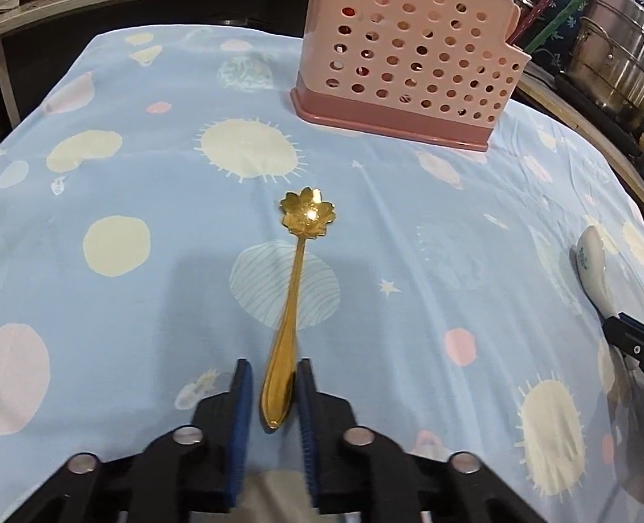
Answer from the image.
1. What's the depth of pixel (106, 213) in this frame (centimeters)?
roughly 14.8 cm
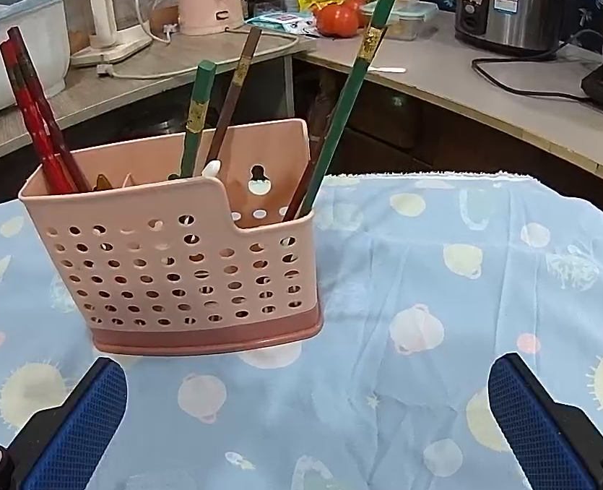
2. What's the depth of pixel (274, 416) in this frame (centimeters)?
roughly 27.7 cm
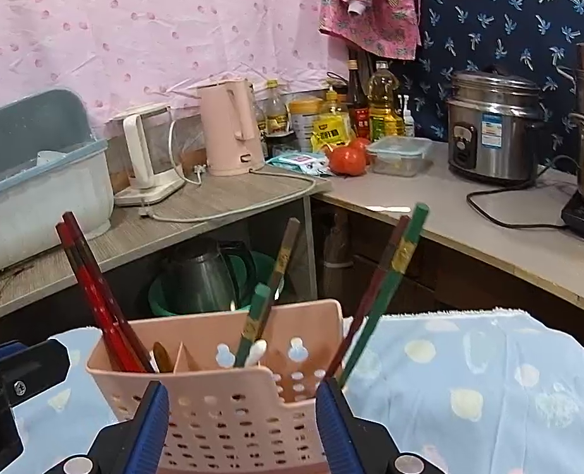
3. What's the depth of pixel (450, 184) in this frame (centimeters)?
roughly 86.8 cm
